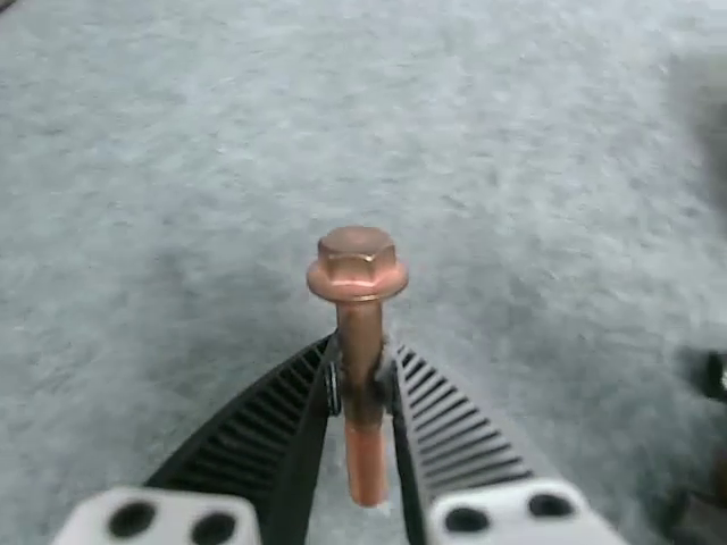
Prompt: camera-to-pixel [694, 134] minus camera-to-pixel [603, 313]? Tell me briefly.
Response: It's 0.053 metres farther away.

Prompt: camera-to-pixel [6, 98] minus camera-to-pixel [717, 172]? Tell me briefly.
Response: It's 0.087 metres farther away.

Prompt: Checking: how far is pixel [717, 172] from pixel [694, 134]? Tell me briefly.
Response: Around 0.027 metres.

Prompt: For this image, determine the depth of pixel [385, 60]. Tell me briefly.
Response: 0.320 metres, roughly.

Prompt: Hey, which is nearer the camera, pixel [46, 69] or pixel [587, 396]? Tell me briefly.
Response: Pixel [587, 396] is in front.

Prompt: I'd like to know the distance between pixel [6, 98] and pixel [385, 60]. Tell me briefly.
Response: 0.248 metres

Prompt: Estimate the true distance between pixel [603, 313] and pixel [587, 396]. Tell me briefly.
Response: Best guess: 0.037 metres.

